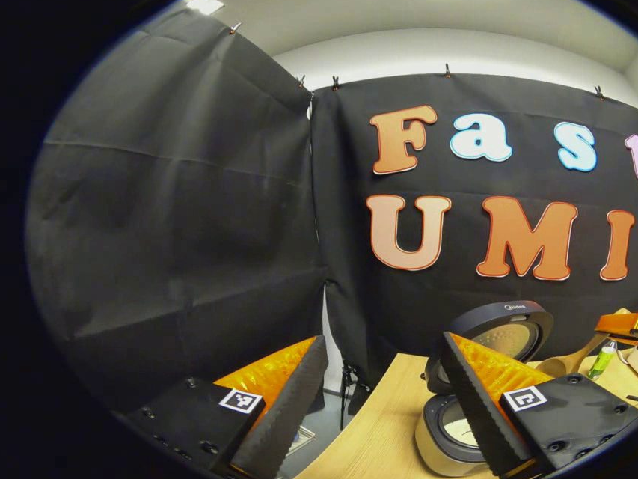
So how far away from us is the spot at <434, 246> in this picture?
Around 769 mm.
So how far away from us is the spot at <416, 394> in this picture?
Around 532 mm.
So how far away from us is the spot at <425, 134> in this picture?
Around 759 mm.
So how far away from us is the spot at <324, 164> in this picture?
Around 1010 mm.
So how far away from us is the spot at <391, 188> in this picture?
Around 859 mm.
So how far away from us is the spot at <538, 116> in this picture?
Around 481 mm.
